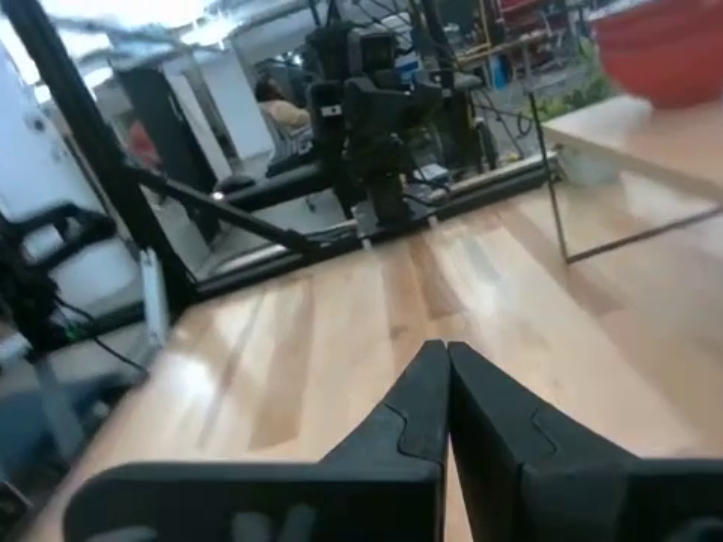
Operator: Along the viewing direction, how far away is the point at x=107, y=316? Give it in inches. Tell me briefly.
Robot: About 32.0 inches from the camera.
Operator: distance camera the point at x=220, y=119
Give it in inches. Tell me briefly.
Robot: That's 171.5 inches.
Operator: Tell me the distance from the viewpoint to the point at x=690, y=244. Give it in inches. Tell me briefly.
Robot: Approximately 17.5 inches.
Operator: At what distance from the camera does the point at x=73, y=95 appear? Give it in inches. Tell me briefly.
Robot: It's 26.5 inches away.
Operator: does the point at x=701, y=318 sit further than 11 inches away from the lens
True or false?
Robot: true
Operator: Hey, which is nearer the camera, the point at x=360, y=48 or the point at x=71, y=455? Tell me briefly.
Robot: The nearer one is the point at x=71, y=455.
